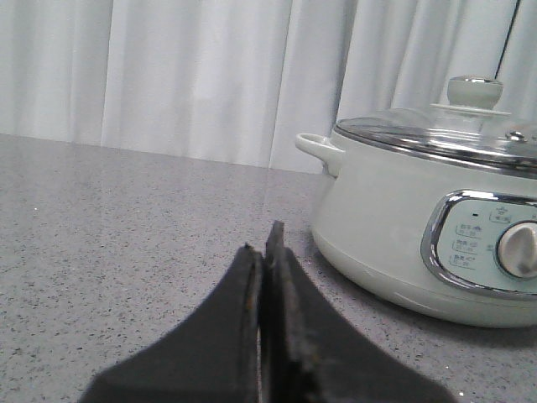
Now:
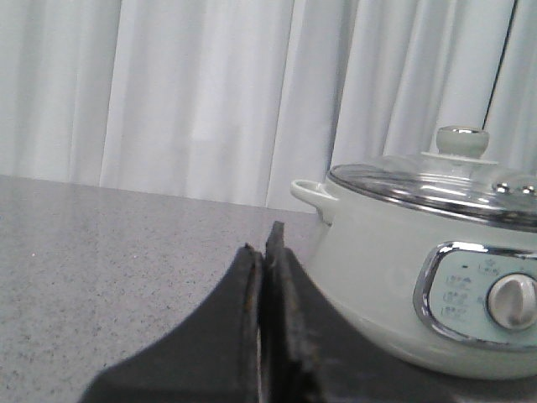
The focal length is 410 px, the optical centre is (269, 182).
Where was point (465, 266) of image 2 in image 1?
[475, 214]
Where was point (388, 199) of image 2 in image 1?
[396, 148]
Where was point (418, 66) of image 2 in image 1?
[428, 21]
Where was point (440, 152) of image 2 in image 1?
[450, 103]
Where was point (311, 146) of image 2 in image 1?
[316, 105]
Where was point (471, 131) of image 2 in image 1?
[484, 80]
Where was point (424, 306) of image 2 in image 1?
[432, 256]
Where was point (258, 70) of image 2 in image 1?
[261, 25]
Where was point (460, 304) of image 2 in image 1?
[469, 252]
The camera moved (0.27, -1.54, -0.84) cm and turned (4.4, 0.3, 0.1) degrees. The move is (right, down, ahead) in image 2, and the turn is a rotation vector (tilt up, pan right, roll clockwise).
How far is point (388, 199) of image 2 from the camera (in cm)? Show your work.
In image 1: (396, 148)
Lens distortion: small
Without the rotation = (396, 148) rotated by (-4.4, -0.3, -0.1) degrees = (393, 179)
Parallax in y = 179 - 199 = -20 px
Pixels from centre = 179 - 182 = -3 px
Depth = (focal length * move down - pixels from centre * move ahead) / parallax = (410 * (-1.54) - (-3) * (-0.84)) / (-20) = (-631.4 - 2.52) / (-20) = -633.92 / (-20) = 31.7 cm
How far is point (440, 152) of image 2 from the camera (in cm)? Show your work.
In image 1: (450, 103)
Lens distortion: small
Without the rotation = (450, 103) rotated by (-4.4, -0.3, -0.1) degrees = (445, 135)
Parallax in y = 135 - 152 = -17 px
Pixels from centre = 135 - 182 = -47 px
Depth = (focal length * move down - pixels from centre * move ahead) / parallax = (410 * (-1.54) - (-47) * (-0.84)) / (-17) = (-631.4 - 39.48) / (-17) = -670.88 / (-17) = 39.5 cm
